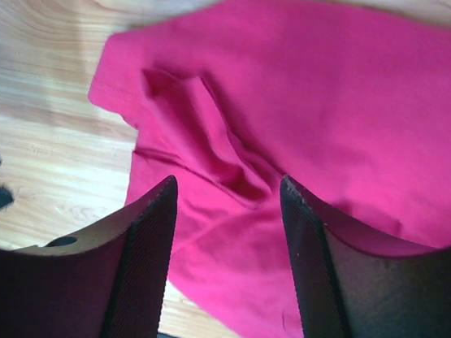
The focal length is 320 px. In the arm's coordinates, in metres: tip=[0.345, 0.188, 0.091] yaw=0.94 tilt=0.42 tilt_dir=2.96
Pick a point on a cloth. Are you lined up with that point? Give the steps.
Cloth: at (246, 90)
Spot straight below the gripper: (242, 145)
Offset right in the image ≈ 0.001 m
Offset up in the image ≈ 0.031 m
Image right, in the arm's axes = (cos(yaw), sin(yaw)) = (cos(0.94), sin(0.94)) = (0.590, 0.808)
Image up, in the arm's axes = (-sin(yaw), cos(yaw)) = (-0.808, 0.590)
Move = offset right × image right + offset up × image up = 0.001 × (0.590, 0.808) + 0.031 × (-0.808, 0.590) = (-0.024, 0.019) m
Goal = tip + move = (0.345, 0.188) + (-0.024, 0.019) = (0.321, 0.207) m
Length of the move = √((-0.024)² + 0.019²) = 0.031 m
Lined up (within 0.02 m)? 0.031 ≥ 0.02, so no
